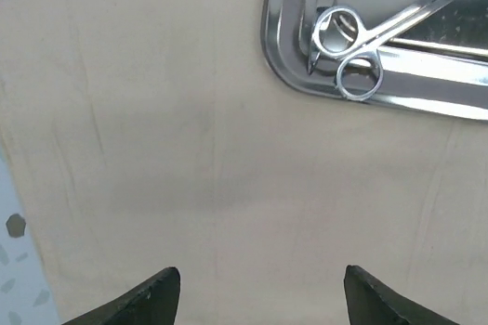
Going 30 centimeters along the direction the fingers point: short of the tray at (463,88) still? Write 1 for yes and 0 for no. 0
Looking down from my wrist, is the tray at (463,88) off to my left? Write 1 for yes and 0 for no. 0
